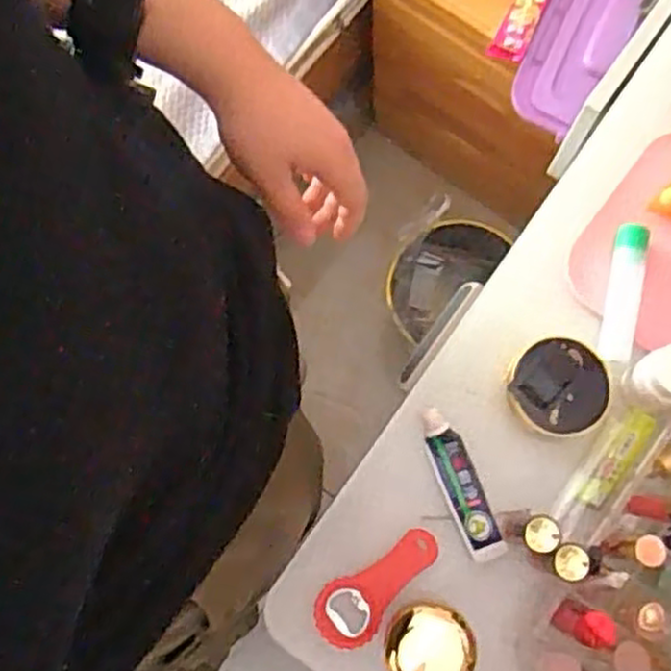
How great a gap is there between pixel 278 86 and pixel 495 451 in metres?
0.319

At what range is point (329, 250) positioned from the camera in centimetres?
131.0

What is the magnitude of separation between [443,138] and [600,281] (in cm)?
72.4

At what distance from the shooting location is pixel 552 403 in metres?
0.532

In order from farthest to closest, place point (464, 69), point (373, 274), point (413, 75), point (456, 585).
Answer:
point (373, 274) → point (413, 75) → point (464, 69) → point (456, 585)

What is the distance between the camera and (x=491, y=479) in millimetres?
575

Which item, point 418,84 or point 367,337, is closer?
point 418,84

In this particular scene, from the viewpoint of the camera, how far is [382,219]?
1283 millimetres

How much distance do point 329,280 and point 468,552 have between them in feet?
2.683

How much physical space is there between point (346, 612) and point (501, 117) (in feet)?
2.538

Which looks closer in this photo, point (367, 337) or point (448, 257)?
point (448, 257)

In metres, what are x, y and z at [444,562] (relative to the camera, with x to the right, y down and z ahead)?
(0.079, 0.164, 0.541)

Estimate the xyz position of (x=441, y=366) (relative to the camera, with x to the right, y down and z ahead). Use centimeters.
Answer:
(8.5, 2.5, 59.8)

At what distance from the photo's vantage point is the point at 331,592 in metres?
0.536

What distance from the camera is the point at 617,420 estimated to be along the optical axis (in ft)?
1.811

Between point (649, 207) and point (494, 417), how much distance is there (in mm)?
207

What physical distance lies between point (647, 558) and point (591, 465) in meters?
0.092

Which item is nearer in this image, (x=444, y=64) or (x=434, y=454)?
(x=434, y=454)

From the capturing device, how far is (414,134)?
4.285 feet

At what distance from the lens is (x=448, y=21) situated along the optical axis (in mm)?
962

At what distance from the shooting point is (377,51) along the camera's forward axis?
1165 millimetres

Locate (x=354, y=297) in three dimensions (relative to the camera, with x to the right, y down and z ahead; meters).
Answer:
(0.033, -0.066, 1.295)

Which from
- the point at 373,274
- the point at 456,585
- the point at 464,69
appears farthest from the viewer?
the point at 373,274
